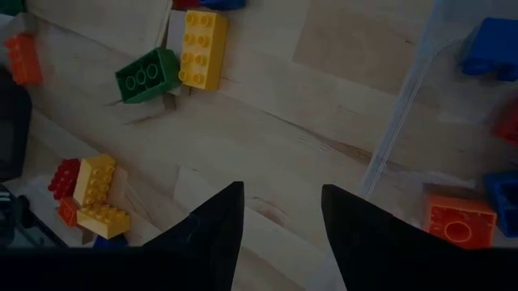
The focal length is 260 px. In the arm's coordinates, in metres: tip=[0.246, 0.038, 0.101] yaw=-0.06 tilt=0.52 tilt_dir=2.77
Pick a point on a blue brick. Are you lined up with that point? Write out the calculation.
Blue brick: pixel (500, 182)
Spot straight below the gripper: (343, 145)
Offset right in the image ~ 0.091 m
Offset up in the image ~ -0.010 m
Image right, in the arm's axes = (cos(yaw), sin(yaw)) = (cos(-0.06), sin(-0.06)) = (0.998, -0.060)
Image up, in the arm's axes = (-sin(yaw), cos(yaw)) = (0.060, 0.998)
Move = offset right * image right + offset up * image up = 0.091 * (0.998, -0.060) + (-0.010) * (0.060, 0.998) = (0.090, -0.015) m
Target = tip + move = (0.246, 0.038) + (0.090, -0.015) = (0.336, 0.023) m
Distance to move = sqrt(0.090**2 + (-0.015)**2) = 0.091 m
Lined up (within 0.02 m)? 0.091 >= 0.02, so no
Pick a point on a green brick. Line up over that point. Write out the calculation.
Green brick: pixel (148, 77)
Spot straight below the gripper: (343, 145)
Offset right in the image ~ -0.172 m
Offset up in the image ~ 0.054 m
Image right, in the arm's axes = (cos(yaw), sin(yaw)) = (cos(-0.06), sin(-0.06)) = (0.998, -0.060)
Image up, in the arm's axes = (-sin(yaw), cos(yaw)) = (0.060, 0.998)
Move = offset right * image right + offset up * image up = -0.172 * (0.998, -0.060) + 0.054 * (0.060, 0.998) = (-0.168, 0.064) m
Target = tip + move = (0.246, 0.038) + (-0.168, 0.064) = (0.078, 0.102) m
Distance to move = sqrt((-0.168)**2 + 0.064**2) = 0.180 m
Lined up before moving (within 0.02 m)? 0.180 >= 0.02, so no
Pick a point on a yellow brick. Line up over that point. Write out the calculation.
Yellow brick: pixel (205, 23)
Spot straight below the gripper: (343, 145)
Offset right in the image ~ -0.115 m
Offset up in the image ~ 0.096 m
Image right, in the arm's axes = (cos(yaw), sin(yaw)) = (cos(-0.06), sin(-0.06)) = (0.998, -0.060)
Image up, in the arm's axes = (-sin(yaw), cos(yaw)) = (0.060, 0.998)
Move = offset right * image right + offset up * image up = -0.115 * (0.998, -0.060) + 0.096 * (0.060, 0.998) = (-0.109, 0.103) m
Target = tip + move = (0.246, 0.038) + (-0.109, 0.103) = (0.137, 0.141) m
Distance to move = sqrt((-0.109)**2 + 0.103**2) = 0.150 m
Lined up before moving (within 0.02 m)? 0.150 >= 0.02, so no
